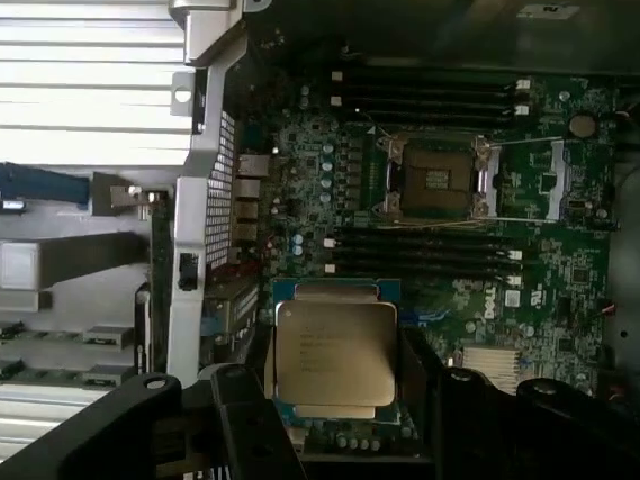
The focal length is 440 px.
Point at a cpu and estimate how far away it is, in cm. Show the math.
Position in the image: (334, 353)
Endpoints: (328, 418), (339, 298)
Size in the image = √((339 - 328)² + (418 - 298)²) = 121 px
Physical size ≈ 4.0 cm
Distance from the camera = focal length · physical size / size in the image = 440 · 4.0 / 121 = 14.5 cm
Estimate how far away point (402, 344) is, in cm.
14.2
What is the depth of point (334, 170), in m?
0.376
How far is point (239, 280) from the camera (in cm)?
33.4
